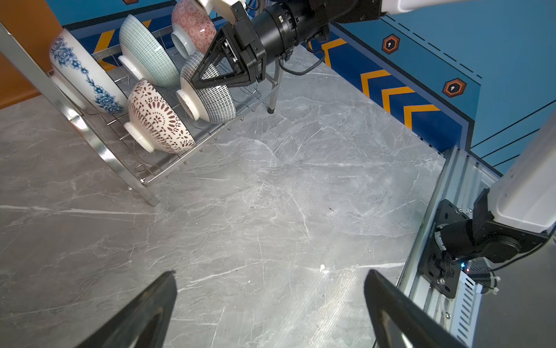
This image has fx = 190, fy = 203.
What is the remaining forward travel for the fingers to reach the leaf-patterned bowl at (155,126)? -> 0.194 m
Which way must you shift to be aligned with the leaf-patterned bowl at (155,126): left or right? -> Left
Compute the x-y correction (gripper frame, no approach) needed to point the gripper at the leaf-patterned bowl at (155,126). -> 0.155 m to the left, 0.021 m up
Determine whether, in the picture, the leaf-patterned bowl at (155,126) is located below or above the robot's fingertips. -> Above
